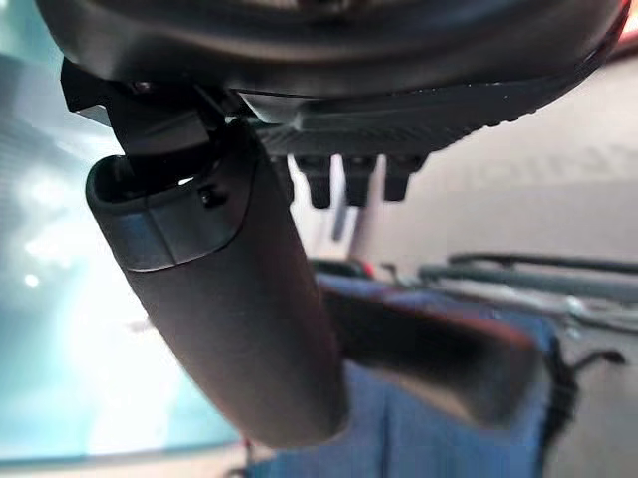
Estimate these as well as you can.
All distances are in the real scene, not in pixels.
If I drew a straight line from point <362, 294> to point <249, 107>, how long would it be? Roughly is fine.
approximately 0.07 metres
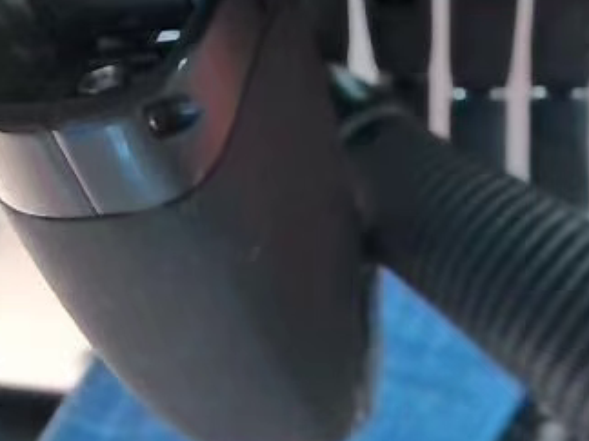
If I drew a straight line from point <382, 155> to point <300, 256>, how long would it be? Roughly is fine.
approximately 0.03 metres
